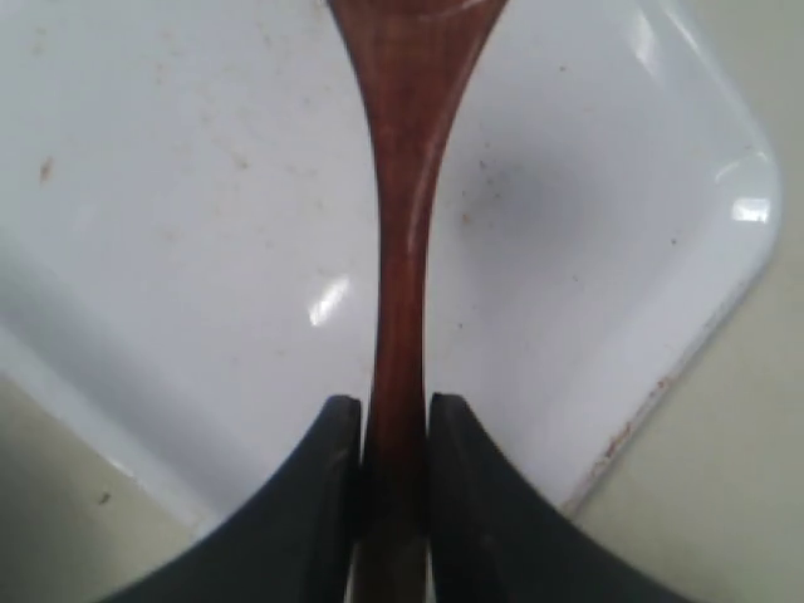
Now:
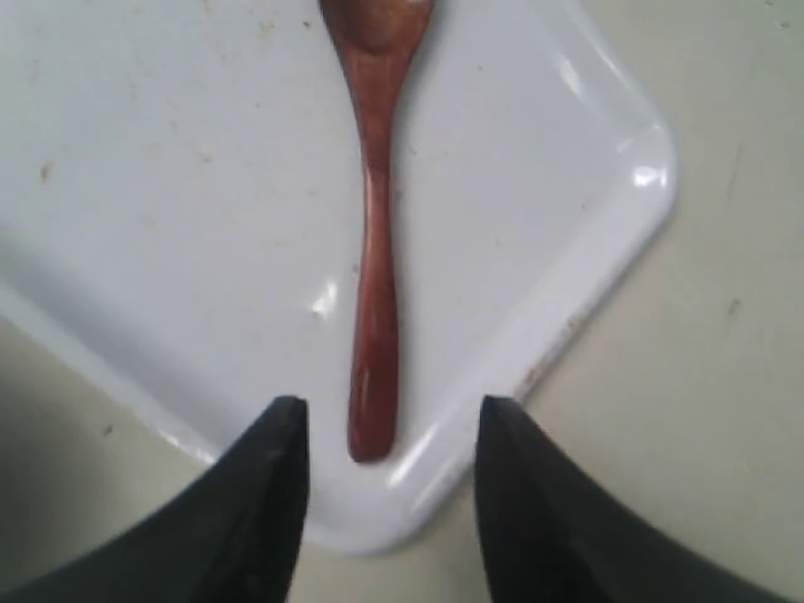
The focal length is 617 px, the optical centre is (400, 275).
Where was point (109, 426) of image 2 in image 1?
[106, 493]
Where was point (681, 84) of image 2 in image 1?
[784, 105]
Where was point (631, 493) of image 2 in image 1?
[707, 577]
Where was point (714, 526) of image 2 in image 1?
out of view
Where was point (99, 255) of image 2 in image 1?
[104, 278]
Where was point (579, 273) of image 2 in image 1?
[667, 319]
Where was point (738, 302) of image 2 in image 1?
out of view
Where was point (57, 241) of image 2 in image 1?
[52, 258]
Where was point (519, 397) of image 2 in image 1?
[594, 466]
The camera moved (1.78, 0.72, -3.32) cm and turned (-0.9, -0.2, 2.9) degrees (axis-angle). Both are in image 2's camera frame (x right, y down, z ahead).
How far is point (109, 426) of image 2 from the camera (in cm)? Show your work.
Match in image 1: (106, 493)
Lens distortion: small
With the camera's turn undone = (106, 493) rotated by (0.9, 0.2, -2.9) degrees = (121, 496)
Disparity in y = 496 - 426 = 70 px
Pixels from centre = 496 - 275 = 221 px
Depth = (focal length · move down - pixels from centre · move ahead) / disparity = (617 · 0.72 - 221 · (-3.32)) / 70 = (444.24 - (-733.72)) / 70 = 1177.96 / 70 = 16.8 cm
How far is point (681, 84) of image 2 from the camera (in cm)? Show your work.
Match in image 1: (784, 105)
Lens distortion: small
With the camera's turn undone = (784, 105) rotated by (0.9, 0.2, -2.9) degrees = (779, 75)
Disparity in x = 779 - 681 = 98 px
Pixels from centre = 779 - 400 = 379 px
Depth = (focal length · move right - pixels from centre · move ahead) / disparity = (617 · 1.78 - 379 · (-3.32)) / 98 = (1098.26 - (-1258.28)) / 98 = 2356.54 / 98 = 24.0 cm
